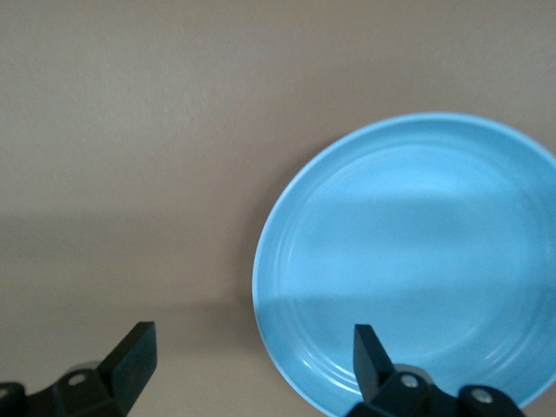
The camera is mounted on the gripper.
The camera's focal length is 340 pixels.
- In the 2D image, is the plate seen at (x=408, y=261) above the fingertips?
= yes
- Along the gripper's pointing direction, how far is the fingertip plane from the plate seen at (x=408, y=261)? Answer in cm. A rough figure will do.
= 5
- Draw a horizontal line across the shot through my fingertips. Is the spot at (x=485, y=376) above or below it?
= below
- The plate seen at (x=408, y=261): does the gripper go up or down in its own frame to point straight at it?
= up
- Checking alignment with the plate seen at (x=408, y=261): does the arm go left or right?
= right
